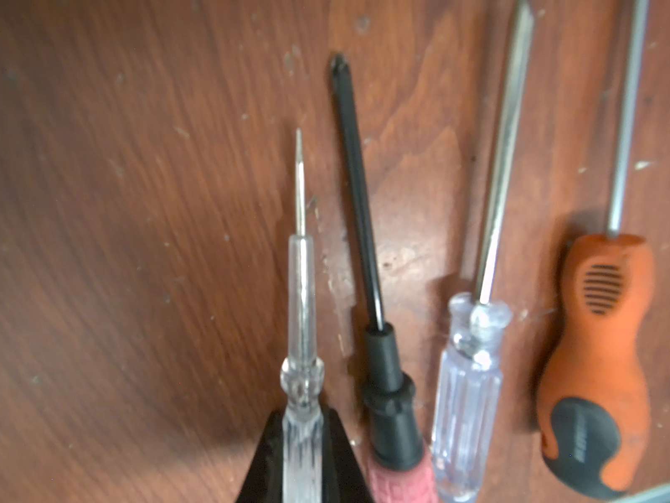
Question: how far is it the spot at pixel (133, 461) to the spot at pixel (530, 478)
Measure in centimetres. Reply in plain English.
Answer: Measured point to point, the spot at pixel (133, 461) and the spot at pixel (530, 478) are 16.3 centimetres apart.

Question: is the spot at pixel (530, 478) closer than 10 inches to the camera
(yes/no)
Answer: Yes.

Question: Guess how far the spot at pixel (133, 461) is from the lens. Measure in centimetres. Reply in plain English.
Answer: The spot at pixel (133, 461) lies at roughly 8.7 centimetres from the camera.

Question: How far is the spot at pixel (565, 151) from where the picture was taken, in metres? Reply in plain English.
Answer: The spot at pixel (565, 151) has a depth from the camera of 0.086 metres.

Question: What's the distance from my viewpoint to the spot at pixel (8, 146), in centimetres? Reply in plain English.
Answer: The depth of the spot at pixel (8, 146) is 5.5 centimetres.

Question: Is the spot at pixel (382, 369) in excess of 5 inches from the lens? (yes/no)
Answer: No.

